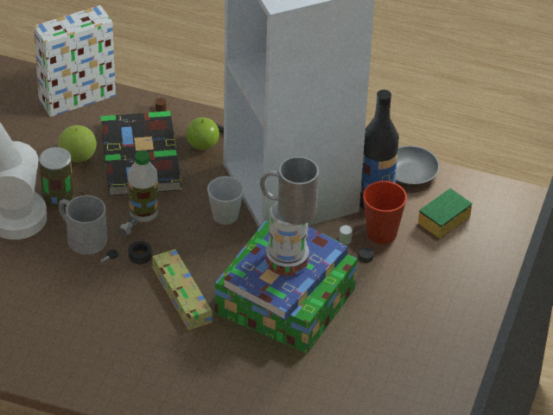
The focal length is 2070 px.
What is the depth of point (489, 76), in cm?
565.3
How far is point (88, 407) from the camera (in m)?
3.970
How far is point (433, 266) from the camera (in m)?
4.258
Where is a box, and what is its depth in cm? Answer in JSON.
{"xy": [181, 290], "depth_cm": 414.3}
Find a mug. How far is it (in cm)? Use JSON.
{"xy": [295, 189], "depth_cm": 390.5}
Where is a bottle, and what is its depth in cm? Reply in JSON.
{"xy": [379, 146], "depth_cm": 423.3}
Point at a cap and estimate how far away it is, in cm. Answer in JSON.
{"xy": [346, 234], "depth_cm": 427.7}
